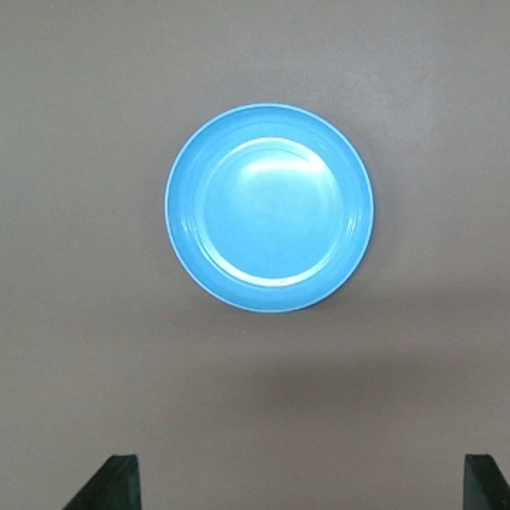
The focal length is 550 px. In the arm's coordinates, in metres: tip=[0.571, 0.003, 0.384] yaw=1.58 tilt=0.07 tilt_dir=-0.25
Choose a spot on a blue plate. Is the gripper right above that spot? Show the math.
Blue plate: pixel (270, 209)
Spot straight below the gripper: (335, 262)
Offset right in the picture ≈ -0.063 m
Offset up in the picture ≈ 0.053 m
Picture right, in the arm's axes = (cos(yaw), sin(yaw)) = (cos(1.58), sin(1.58)) = (-0.009, 1.000)
Picture up, in the arm's axes = (-sin(yaw), cos(yaw)) = (-1.000, -0.009)
Move = offset right · picture right + offset up · picture up = -0.063 · (-0.009, 1.000) + 0.053 · (-1.000, -0.009) = (-0.052, -0.063) m
Goal = tip + move = (0.571, 0.003) + (-0.052, -0.063) = (0.519, -0.060) m
Length of the move = √((-0.052)² + (-0.063)²) = 0.082 m
Lined up (within 0.02 m)? 0.082 ≥ 0.02, so no
